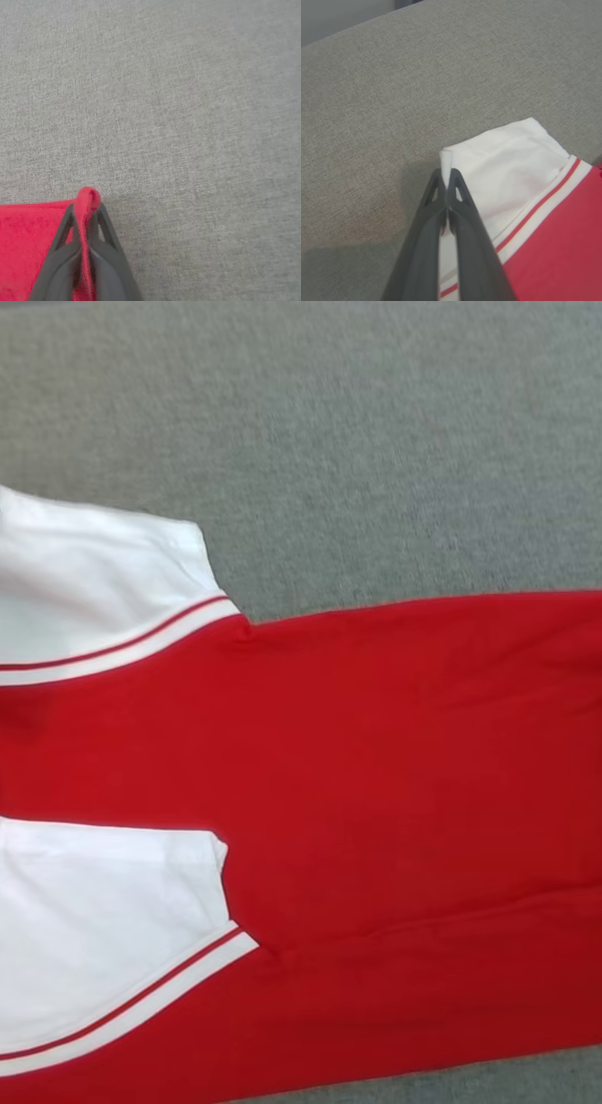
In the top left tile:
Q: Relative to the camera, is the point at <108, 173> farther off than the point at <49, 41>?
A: no
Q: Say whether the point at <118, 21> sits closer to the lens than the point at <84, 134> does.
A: no
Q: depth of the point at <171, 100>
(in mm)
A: 142 mm from the camera.
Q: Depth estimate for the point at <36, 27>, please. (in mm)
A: 187 mm from the camera.
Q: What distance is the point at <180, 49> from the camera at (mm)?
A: Approximately 157 mm.
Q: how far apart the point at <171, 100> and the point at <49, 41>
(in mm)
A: approx 99 mm
